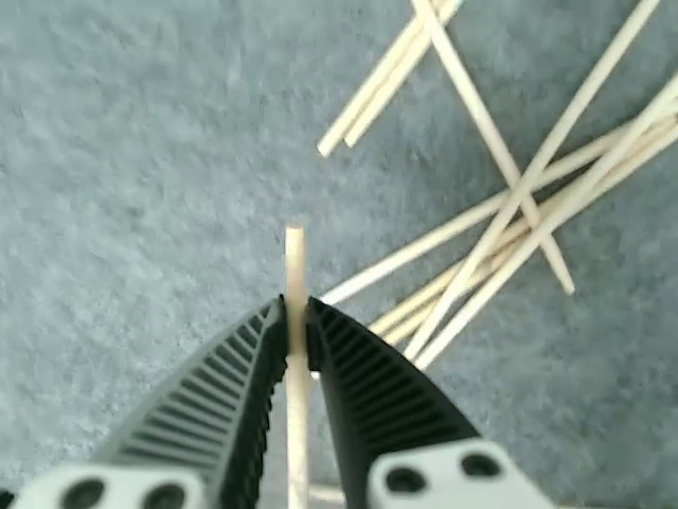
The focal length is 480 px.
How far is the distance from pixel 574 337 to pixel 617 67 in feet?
0.394

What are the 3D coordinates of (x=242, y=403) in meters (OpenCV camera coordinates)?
(-0.018, 0.028, 0.091)

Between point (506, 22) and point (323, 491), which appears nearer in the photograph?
point (506, 22)

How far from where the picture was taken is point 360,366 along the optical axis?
0.104 meters

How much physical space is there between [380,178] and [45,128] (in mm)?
157

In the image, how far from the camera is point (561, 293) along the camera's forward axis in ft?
0.727

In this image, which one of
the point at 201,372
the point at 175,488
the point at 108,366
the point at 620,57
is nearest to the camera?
the point at 175,488

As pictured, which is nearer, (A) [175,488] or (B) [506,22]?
(A) [175,488]

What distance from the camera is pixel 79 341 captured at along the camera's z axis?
24.2cm

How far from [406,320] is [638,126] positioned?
131 millimetres

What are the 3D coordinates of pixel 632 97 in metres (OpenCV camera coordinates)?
(0.126, -0.067, 0.204)

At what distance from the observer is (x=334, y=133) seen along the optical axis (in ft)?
0.703

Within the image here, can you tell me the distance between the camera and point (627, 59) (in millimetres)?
201

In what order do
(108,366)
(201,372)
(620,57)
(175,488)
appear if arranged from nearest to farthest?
(175,488), (201,372), (620,57), (108,366)

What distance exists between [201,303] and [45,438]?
116mm

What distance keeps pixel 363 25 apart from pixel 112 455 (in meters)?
0.188

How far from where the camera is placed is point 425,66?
20.7 centimetres

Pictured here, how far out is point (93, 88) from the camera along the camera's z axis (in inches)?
8.54

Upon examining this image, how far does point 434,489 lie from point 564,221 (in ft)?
0.581

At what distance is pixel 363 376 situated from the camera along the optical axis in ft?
0.331

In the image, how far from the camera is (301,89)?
21.2 centimetres

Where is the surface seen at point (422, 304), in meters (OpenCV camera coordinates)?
(0.040, 0.024, 0.226)
